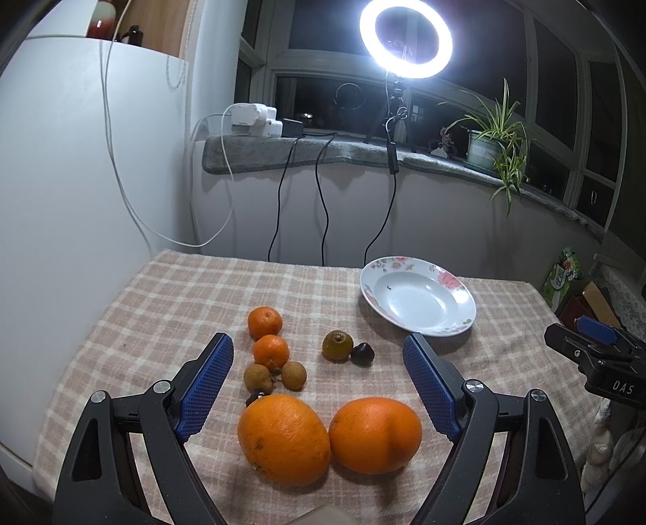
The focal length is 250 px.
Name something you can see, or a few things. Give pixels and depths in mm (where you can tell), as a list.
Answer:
- white cabinet (60,181)
- ring light (405,38)
- floral plate (418,297): 358 mm

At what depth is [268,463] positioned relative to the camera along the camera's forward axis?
0.380 ft

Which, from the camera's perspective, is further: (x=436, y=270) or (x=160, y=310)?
(x=436, y=270)

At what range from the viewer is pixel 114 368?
0.192 m

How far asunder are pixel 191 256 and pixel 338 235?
13.24 inches

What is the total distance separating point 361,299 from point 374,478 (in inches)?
9.66

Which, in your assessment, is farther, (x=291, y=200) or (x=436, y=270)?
(x=291, y=200)

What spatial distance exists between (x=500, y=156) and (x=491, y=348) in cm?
44.2

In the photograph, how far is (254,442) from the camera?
0.403ft

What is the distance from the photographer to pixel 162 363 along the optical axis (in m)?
0.218

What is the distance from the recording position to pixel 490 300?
0.374 m

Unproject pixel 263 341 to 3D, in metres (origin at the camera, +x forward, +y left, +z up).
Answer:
(0.235, 0.054, -0.073)

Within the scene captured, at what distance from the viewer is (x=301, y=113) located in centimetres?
110.4

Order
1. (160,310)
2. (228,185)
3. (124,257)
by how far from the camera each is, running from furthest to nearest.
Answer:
(228,185), (124,257), (160,310)

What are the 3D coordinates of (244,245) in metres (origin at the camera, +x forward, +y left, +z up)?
(0.600, 0.182, 0.058)

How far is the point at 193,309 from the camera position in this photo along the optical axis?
29.9cm

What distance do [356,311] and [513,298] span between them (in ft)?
1.125

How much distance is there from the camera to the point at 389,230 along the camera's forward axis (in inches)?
22.65
